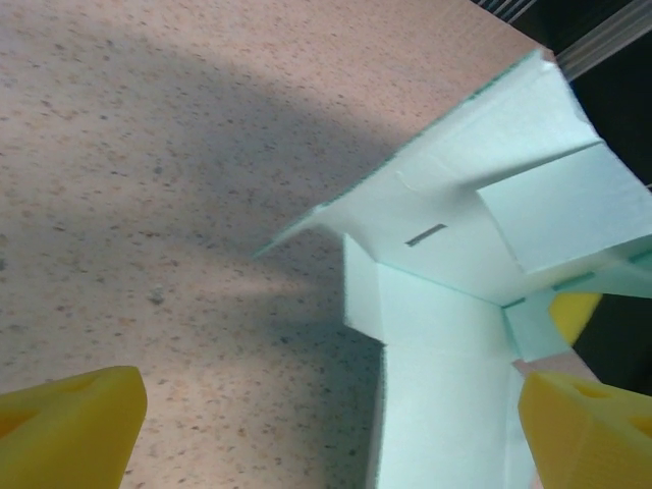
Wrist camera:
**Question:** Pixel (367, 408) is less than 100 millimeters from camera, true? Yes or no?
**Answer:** No.

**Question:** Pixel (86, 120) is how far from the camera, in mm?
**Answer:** 207 millimeters.

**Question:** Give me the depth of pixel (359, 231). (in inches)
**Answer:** 6.4 inches.

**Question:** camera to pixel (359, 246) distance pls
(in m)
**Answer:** 0.173 meters.

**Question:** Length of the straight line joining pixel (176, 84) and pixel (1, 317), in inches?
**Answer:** 6.3 inches.

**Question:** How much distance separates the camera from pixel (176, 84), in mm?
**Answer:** 246 millimeters.

